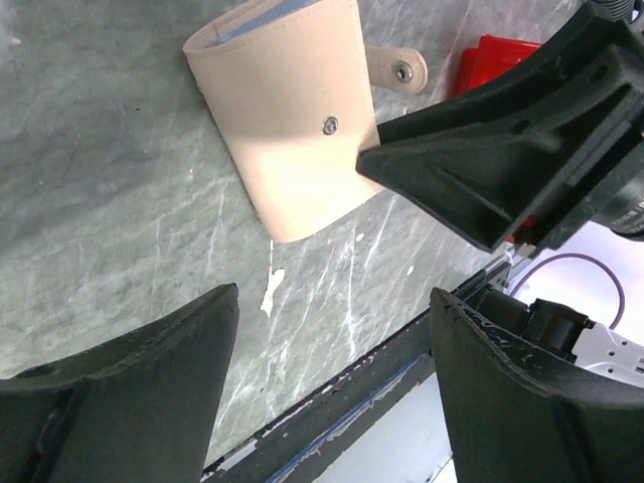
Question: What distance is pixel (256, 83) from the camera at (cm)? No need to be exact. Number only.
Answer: 18

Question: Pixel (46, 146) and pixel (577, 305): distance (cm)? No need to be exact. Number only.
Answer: 84

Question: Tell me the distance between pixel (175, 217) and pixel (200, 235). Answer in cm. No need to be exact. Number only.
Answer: 2

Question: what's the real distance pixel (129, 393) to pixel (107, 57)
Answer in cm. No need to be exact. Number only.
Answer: 13

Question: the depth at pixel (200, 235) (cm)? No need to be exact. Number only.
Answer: 22

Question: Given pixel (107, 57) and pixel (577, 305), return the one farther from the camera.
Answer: pixel (577, 305)

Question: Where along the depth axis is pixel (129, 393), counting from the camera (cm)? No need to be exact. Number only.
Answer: 8

